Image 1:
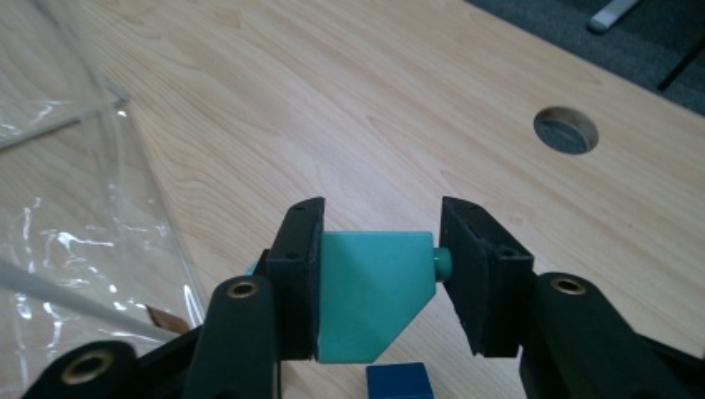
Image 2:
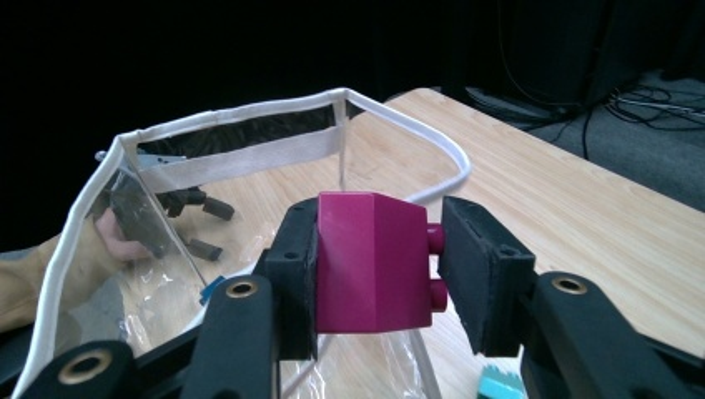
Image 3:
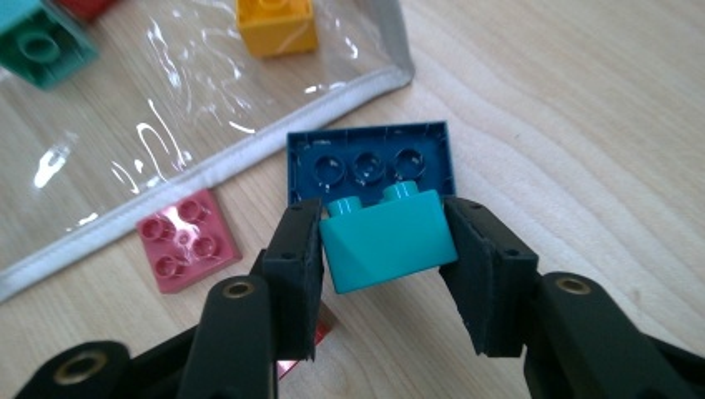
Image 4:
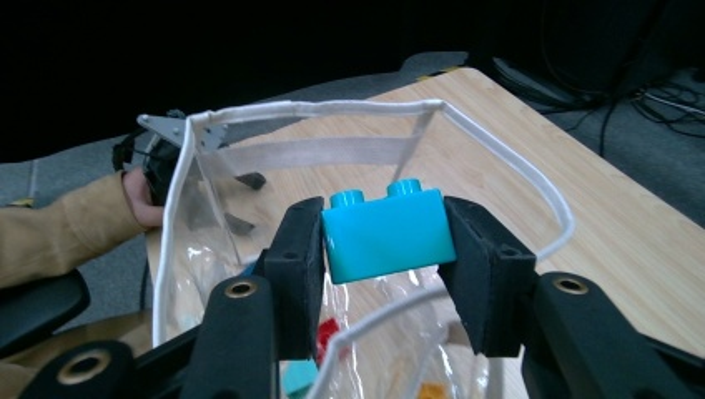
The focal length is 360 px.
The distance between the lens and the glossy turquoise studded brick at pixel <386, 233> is 9 centimetres.
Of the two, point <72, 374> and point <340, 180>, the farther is point <340, 180>.
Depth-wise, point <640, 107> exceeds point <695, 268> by 118 centimetres.
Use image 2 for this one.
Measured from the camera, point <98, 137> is 125 centimetres away.
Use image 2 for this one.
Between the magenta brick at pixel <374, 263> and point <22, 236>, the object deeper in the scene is point <22, 236>.
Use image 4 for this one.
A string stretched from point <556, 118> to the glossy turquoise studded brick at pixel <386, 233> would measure 174 centimetres.
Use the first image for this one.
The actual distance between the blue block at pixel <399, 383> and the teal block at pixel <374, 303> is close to 11 centimetres.
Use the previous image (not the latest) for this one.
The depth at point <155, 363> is 6 centimetres.
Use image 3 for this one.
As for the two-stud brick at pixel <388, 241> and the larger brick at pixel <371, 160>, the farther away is the larger brick.
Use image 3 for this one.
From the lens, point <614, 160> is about 15 centimetres away.
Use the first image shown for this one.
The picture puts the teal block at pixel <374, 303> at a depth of 9 centimetres.
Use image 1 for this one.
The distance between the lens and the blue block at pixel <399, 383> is 18 centimetres.
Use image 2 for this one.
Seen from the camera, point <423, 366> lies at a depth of 22 centimetres.
